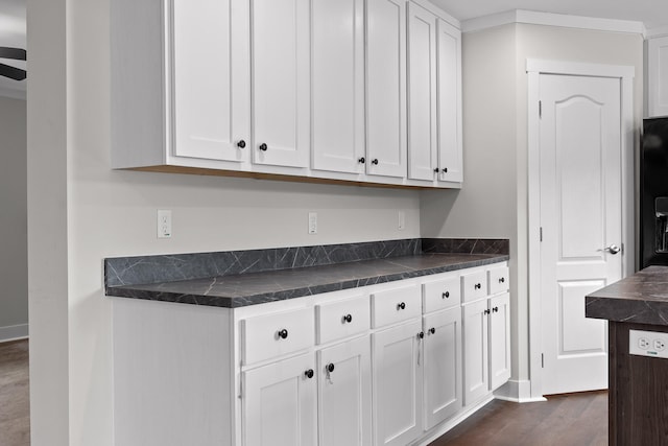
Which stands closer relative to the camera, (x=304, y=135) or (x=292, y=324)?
(x=292, y=324)

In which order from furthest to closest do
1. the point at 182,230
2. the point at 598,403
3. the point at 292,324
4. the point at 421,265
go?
the point at 598,403 → the point at 421,265 → the point at 182,230 → the point at 292,324

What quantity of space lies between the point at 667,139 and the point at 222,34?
2.98m

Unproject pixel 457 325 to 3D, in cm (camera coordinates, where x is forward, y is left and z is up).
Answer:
(308, -66, -54)

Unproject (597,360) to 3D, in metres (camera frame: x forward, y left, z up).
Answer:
(3.80, -1.73, -0.90)

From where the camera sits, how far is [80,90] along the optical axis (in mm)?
2070

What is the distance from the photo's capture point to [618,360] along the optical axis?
67.3 inches

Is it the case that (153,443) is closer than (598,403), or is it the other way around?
(153,443)

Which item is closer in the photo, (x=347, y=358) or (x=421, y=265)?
(x=347, y=358)

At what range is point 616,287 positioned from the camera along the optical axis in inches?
77.4

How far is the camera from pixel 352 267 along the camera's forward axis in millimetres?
2877

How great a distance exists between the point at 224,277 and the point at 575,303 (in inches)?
96.1

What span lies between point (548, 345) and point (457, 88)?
178 centimetres

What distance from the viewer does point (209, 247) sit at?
2500 mm

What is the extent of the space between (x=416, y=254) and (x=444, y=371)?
1.13 metres

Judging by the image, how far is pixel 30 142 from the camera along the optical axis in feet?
7.03

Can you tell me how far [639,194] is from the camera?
3.84 meters

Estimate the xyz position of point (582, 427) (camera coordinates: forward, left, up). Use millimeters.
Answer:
(3154, -1358, -1116)

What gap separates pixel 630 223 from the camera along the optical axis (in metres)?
3.83

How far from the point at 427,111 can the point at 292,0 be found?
128 centimetres

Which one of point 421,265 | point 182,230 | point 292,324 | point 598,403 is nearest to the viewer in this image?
point 292,324

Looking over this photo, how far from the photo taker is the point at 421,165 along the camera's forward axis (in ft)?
11.1

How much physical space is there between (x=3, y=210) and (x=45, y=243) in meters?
4.27
